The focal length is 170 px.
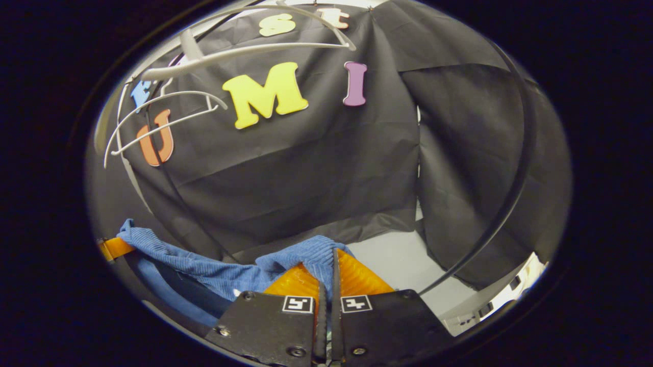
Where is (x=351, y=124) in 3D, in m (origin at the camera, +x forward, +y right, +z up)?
(0.714, 0.137, 0.403)

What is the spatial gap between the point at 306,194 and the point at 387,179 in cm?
49.4

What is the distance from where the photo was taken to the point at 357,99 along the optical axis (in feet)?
2.034

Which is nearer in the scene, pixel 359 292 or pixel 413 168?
pixel 359 292

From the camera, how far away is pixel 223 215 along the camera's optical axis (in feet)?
2.739

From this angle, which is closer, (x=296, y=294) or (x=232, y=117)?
(x=296, y=294)

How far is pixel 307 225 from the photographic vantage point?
3.605 feet

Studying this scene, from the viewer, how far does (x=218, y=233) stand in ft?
2.788

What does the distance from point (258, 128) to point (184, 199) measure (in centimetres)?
56.7

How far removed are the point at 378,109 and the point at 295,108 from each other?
39.2 centimetres

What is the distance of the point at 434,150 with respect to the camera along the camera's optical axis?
690mm

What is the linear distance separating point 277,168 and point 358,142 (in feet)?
1.419

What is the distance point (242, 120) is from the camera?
60.4 cm

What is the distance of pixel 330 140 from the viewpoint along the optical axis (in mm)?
757

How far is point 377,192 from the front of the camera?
3.310 ft

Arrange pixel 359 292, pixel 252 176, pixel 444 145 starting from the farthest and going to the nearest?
pixel 252 176 → pixel 444 145 → pixel 359 292

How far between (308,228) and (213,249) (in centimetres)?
66.2

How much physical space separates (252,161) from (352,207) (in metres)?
0.668

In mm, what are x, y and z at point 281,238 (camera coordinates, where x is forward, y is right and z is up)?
(1119, -283, -310)

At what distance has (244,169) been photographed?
778 mm

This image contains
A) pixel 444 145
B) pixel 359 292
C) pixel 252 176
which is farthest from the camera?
pixel 252 176

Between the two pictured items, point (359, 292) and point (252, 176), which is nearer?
point (359, 292)

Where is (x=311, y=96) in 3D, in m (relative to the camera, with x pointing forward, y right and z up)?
(0.587, -0.045, 0.491)
